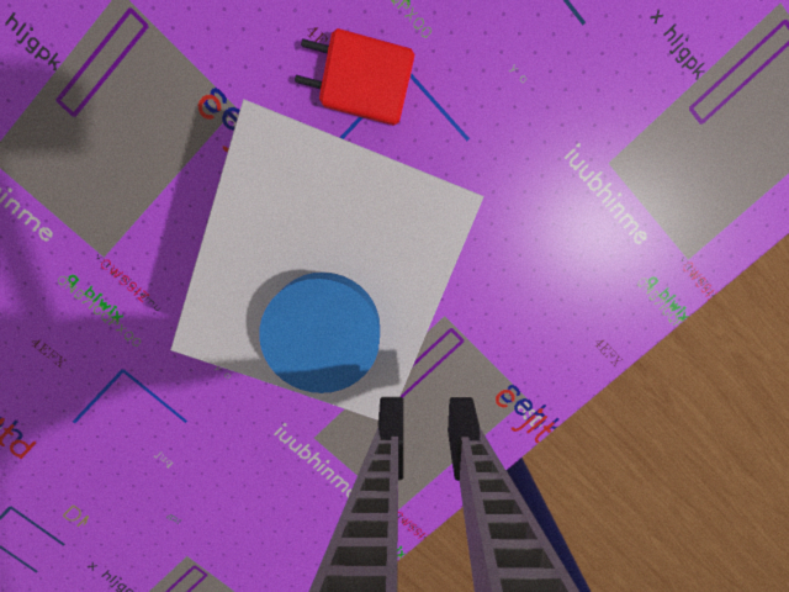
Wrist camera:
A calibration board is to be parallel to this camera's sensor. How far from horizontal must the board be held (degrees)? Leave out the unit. 14
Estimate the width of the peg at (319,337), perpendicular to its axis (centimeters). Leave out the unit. 5
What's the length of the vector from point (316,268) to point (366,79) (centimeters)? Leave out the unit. 11
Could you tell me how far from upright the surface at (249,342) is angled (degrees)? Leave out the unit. 90
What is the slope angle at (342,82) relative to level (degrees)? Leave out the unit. 0
